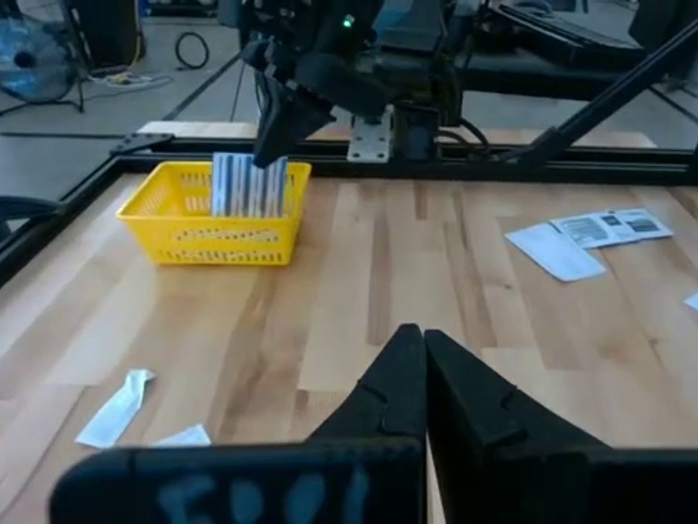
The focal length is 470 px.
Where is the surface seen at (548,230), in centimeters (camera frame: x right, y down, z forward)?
(20.7, -3.2, 47.2)

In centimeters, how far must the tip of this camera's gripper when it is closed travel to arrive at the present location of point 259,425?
22.3

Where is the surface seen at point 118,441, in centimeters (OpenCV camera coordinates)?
(-14.0, 11.0, 29.6)

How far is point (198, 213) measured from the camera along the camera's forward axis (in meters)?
0.512

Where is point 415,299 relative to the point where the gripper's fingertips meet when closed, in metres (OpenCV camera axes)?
(0.038, 0.011, 0.287)

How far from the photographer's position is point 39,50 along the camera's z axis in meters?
3.325

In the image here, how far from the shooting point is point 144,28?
15.462 ft

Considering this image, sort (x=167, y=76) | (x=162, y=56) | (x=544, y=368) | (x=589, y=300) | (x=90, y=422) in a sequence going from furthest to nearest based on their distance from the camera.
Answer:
1. (x=162, y=56)
2. (x=167, y=76)
3. (x=589, y=300)
4. (x=544, y=368)
5. (x=90, y=422)

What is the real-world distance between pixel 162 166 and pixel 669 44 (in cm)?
54.1

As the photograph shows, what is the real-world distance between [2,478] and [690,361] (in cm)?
45.4

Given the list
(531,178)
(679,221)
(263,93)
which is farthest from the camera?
(531,178)

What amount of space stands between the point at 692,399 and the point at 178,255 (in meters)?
0.420

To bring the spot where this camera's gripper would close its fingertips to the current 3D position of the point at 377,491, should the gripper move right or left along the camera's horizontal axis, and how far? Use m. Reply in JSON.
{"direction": "left", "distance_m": 0.016}

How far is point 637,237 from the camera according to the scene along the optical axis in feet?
1.490

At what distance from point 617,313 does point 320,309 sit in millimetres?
244

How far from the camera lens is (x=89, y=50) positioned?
385.4 centimetres

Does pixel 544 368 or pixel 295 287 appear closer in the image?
pixel 544 368

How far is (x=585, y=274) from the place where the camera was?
41.4cm

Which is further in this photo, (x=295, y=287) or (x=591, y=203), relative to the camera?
(x=591, y=203)

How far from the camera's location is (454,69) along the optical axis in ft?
1.730

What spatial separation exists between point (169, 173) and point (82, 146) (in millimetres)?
2845

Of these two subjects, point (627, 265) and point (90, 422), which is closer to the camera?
point (90, 422)

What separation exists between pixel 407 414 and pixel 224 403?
276 mm

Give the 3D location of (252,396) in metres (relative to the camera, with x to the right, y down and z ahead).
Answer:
(-0.064, 0.090, 0.320)

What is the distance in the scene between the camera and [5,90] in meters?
3.422

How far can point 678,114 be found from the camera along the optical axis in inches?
124.55

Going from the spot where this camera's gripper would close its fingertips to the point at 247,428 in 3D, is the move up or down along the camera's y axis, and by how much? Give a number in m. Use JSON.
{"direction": "down", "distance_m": 0.085}
